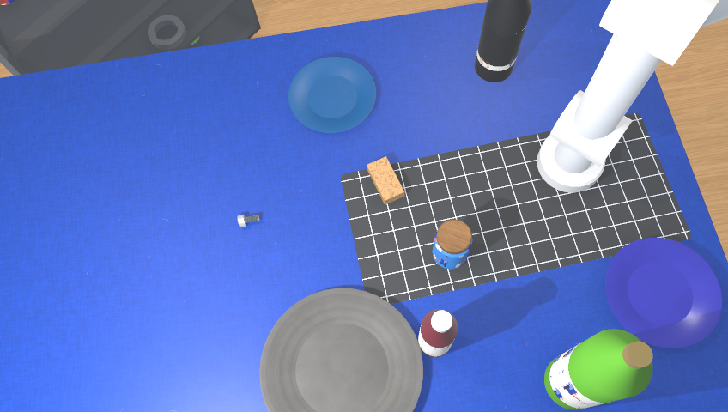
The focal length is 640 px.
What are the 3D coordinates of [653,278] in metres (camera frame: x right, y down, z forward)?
(0.498, 0.125, 1.093)

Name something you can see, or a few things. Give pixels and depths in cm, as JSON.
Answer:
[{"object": "jar", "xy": [451, 244], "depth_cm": 103.3}, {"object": "plate", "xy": [664, 293], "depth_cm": 108.4}, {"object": "bottle", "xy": [437, 333], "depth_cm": 92.9}]

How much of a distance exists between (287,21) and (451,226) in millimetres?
1492

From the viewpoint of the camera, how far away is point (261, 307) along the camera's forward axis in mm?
1109

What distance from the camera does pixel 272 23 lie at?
2291mm

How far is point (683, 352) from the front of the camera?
1.051m

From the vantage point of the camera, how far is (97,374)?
1.079 meters

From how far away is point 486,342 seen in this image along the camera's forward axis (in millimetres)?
1071

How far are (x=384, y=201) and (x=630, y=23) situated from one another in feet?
1.792

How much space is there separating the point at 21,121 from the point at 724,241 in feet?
6.278

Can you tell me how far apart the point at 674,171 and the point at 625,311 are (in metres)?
0.292

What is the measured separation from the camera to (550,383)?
1.003m

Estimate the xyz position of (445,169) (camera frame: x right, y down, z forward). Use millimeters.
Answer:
(153, -68, 1189)

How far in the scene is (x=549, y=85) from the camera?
1.245m

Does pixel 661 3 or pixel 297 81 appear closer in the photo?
pixel 661 3

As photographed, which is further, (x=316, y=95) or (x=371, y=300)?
(x=316, y=95)

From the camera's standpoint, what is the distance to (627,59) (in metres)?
0.787
